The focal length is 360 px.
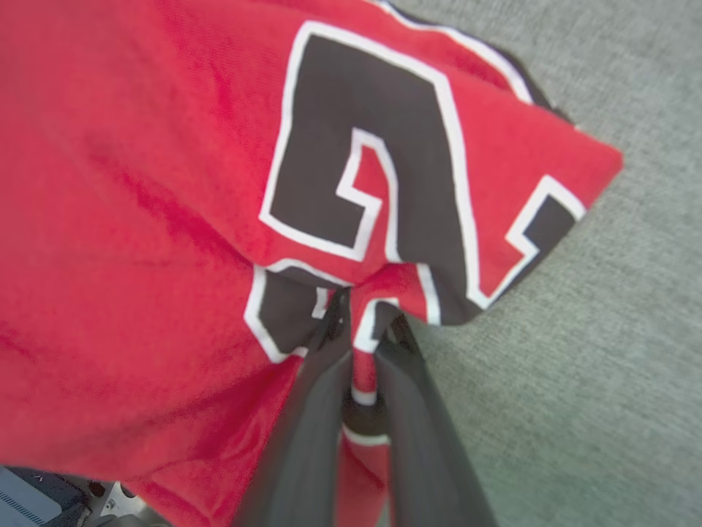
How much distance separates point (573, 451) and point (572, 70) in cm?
9.2

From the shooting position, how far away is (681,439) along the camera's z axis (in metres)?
0.083

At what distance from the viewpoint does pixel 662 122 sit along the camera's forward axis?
0.079 meters

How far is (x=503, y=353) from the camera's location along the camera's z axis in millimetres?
90

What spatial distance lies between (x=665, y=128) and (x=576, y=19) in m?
0.032

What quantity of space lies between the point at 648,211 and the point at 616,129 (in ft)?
0.065

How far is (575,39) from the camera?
0.081 m

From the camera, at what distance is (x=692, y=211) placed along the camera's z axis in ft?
0.258

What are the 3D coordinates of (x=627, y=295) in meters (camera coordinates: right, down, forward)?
(0.065, 0.007, 0.083)

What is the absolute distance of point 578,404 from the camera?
0.088 m

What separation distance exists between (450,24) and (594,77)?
0.036 meters

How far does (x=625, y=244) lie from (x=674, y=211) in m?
0.013

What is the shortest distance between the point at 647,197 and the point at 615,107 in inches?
0.87

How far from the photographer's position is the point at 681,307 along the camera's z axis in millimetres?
80

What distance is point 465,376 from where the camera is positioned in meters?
0.093

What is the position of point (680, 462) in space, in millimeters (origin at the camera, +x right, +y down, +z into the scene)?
(80, 48, 83)

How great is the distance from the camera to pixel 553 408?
89mm

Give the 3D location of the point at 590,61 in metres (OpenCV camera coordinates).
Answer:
(0.055, -0.046, 0.081)
